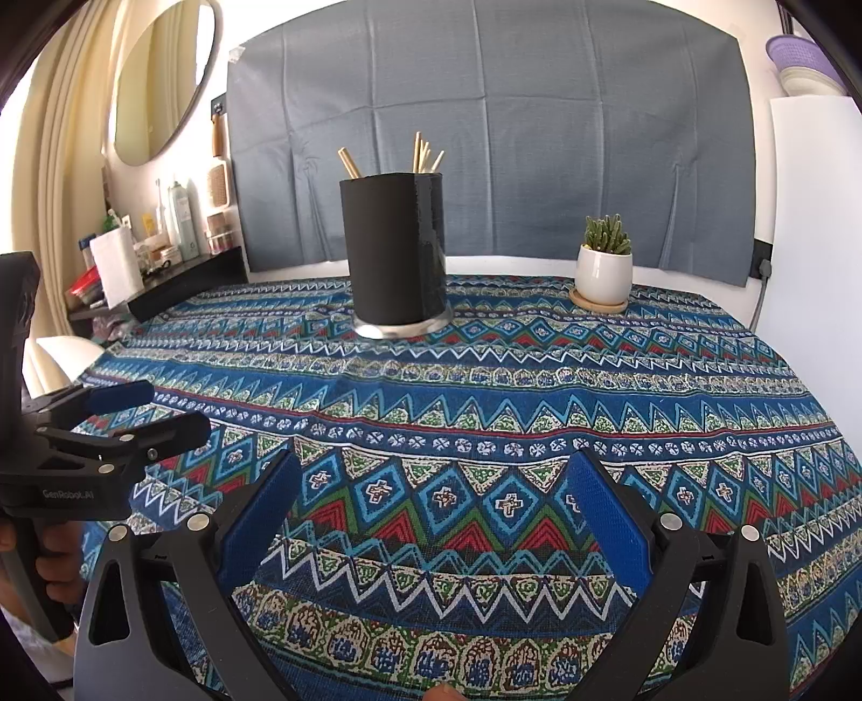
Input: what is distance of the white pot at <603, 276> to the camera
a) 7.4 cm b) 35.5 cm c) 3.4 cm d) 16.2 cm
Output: b)
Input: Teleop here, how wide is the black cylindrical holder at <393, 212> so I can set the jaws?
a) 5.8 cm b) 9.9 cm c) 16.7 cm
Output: b)
